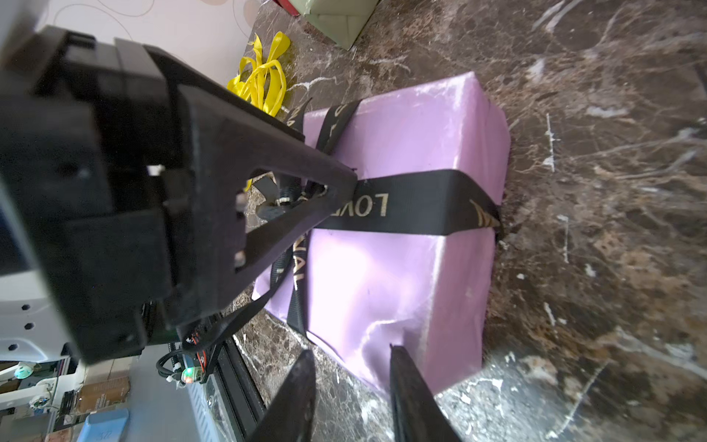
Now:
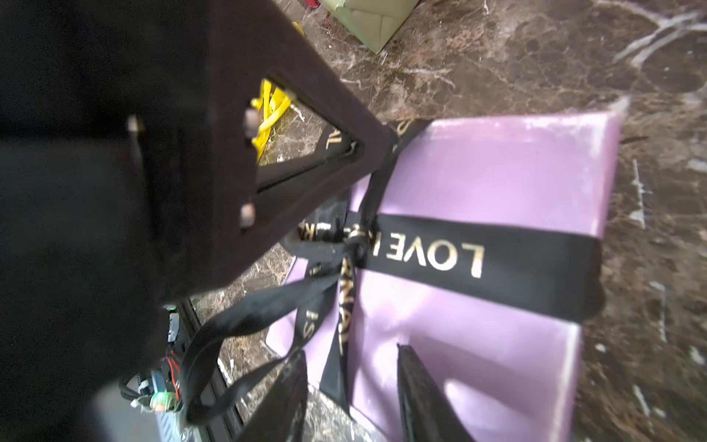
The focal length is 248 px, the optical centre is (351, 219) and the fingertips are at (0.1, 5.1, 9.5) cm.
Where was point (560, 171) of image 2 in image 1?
[435, 125]
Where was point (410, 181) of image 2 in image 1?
[345, 152]
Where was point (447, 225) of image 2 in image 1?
[367, 182]
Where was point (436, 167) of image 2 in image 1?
[361, 137]
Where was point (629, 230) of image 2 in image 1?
[543, 174]
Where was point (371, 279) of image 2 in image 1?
[318, 234]
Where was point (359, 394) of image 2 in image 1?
[313, 320]
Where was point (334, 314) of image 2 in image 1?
[292, 264]
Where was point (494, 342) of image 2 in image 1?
[394, 261]
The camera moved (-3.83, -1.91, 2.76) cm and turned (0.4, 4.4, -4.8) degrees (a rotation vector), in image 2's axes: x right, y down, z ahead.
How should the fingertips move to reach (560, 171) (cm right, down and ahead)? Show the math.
Match in image 1: (435, 125)
Lens distortion: small
With the camera's turn undone = (435, 125) rotated by (-0.4, -4.4, 4.8) degrees = (421, 136)
Shift in x = 421 - 560 = -139 px
Pixels from centre = 421 - 351 = 70 px
Depth = (focal length * move right - pixels from centre * move ahead) / shift = (248 * (-3.83) - 70 * 2.76) / (-139) = (-949.84 - 193.2) / (-139) = -1143.04 / (-139) = 8.2 cm
Right of the camera = (x - centre x) * depth / focal length = (560 - 351) * 8.2 / 248 = 6.9 cm
Down from the camera = (y - centre y) * depth / focal length = (171 - 219) * 8.2 / 248 = -1.6 cm
Offset = (right, down, depth) - fingertips = (6.9, -1.6, 8.2) - (0.1, 5.1, 9.5) = (6.8, -6.7, -1.3) cm
Would closing now pinch that exact spot? no
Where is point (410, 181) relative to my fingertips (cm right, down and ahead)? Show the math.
Match in image 1: (345, 152)
Lens distortion: small
With the camera's turn undone = (345, 152) rotated by (-0.4, -4.4, 4.8) degrees = (332, 153)
Shift in x = 332 - 410 = -78 px
Pixels from centre = 332 - 351 = -19 px
Depth = (focal length * move right - pixels from centre * move ahead) / shift = (248 * (-3.83) - (-19) * 2.76) / (-78) = (-949.84 - (-52.44)) / (-78) = -897.4 / (-78) = 11.5 cm
Right of the camera: about 2.8 cm
Down from the camera: about -1.6 cm
Offset = (right, down, depth) - fingertips = (2.8, -1.6, 11.5) - (0.1, 5.1, 9.5) = (2.7, -6.7, 2.0) cm
Would closing now pinch that exact spot? no
